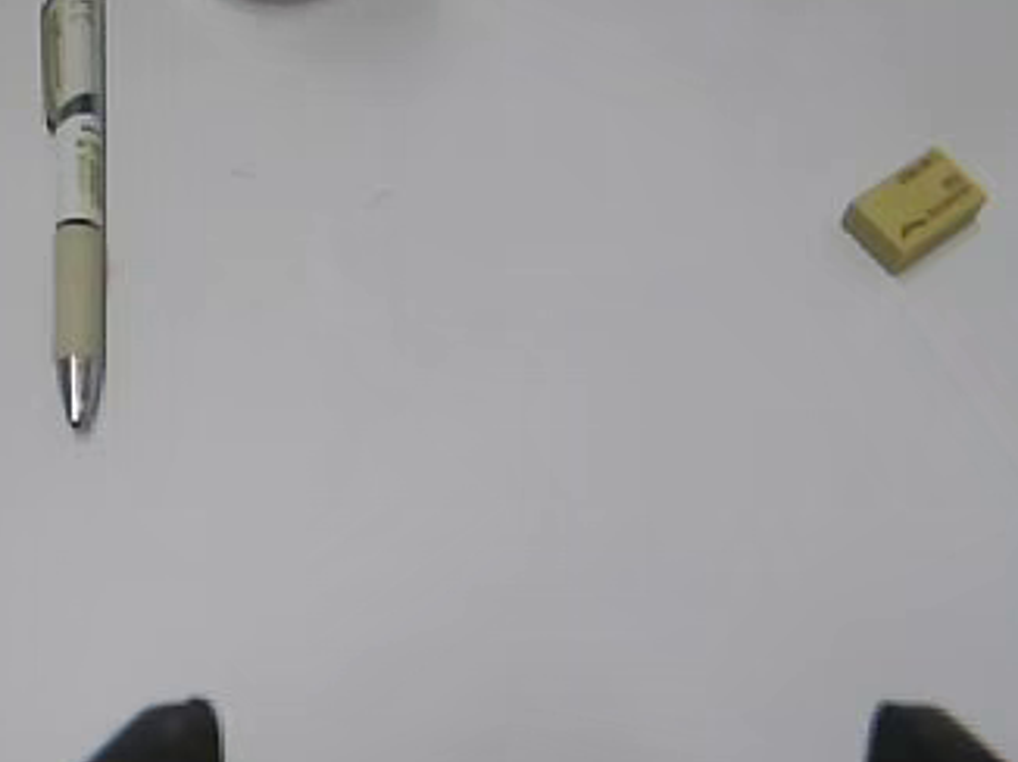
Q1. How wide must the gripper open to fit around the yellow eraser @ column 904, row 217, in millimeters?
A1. 22 mm

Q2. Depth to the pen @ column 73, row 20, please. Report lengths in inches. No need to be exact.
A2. 16 in

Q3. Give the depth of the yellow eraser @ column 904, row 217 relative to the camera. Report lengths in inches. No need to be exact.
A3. 16 in

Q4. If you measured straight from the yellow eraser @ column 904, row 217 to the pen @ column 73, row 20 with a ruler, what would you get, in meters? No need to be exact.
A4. 0.23 m

